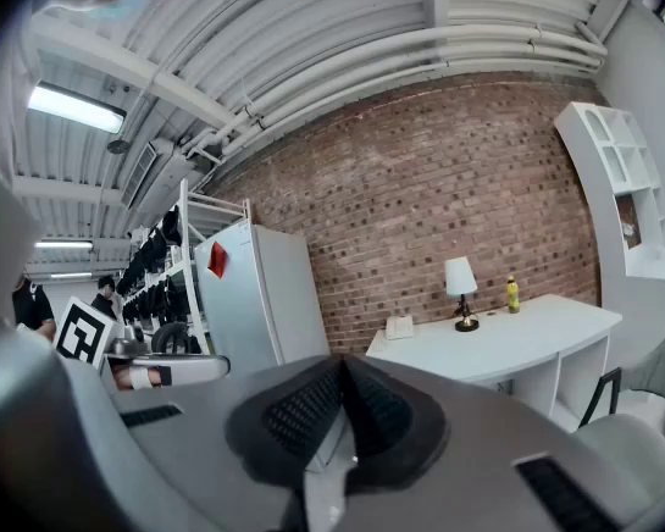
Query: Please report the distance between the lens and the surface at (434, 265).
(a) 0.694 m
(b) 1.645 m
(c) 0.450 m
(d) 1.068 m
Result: d
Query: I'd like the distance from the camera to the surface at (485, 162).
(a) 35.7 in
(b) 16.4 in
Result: a
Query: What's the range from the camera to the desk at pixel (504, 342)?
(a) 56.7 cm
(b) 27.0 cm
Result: a
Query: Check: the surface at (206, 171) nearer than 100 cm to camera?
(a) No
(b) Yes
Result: a
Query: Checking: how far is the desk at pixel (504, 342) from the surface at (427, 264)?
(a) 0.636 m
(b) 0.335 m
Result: a
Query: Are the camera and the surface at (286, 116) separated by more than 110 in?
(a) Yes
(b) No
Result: b
